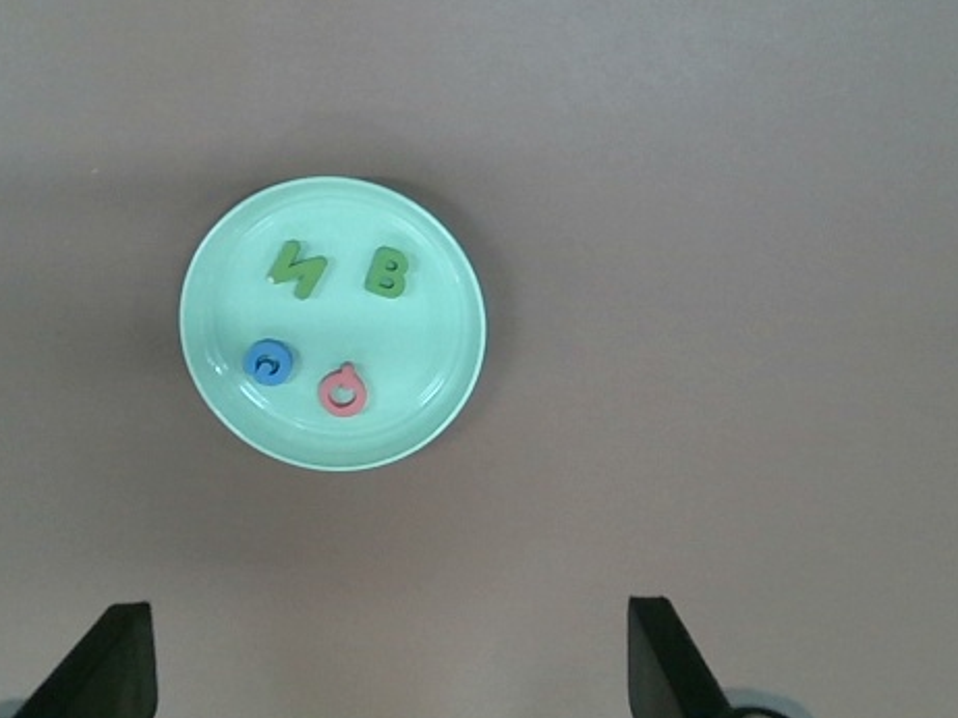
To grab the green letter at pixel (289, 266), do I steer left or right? left
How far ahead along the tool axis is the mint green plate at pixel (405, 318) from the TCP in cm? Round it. 38 cm
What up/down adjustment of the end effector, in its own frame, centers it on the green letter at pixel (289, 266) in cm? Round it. up 5 cm
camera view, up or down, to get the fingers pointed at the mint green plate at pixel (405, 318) up
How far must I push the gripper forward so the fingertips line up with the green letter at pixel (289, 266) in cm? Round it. 37 cm
